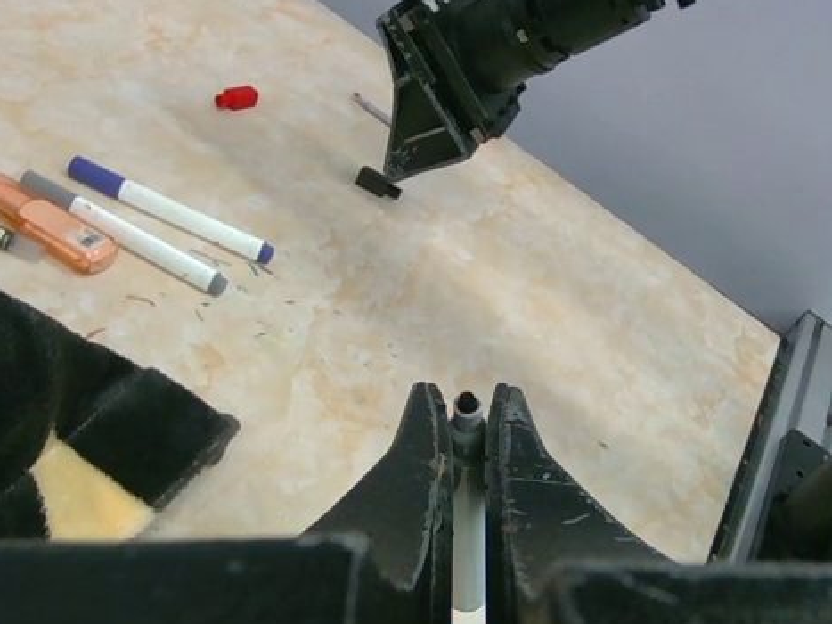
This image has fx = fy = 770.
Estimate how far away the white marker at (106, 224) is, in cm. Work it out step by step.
Physical span ≈ 12.2 cm
Edge pixels: (21, 178), (223, 288)
Span in pixels = √((223 − 21)² + (288 − 178)²) = 230 px
Depth = focal length × physical span / span in pixels = 770 × 12.2 / 230 = 40.8 cm
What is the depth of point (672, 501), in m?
0.469
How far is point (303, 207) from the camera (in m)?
0.517
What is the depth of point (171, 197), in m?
0.467
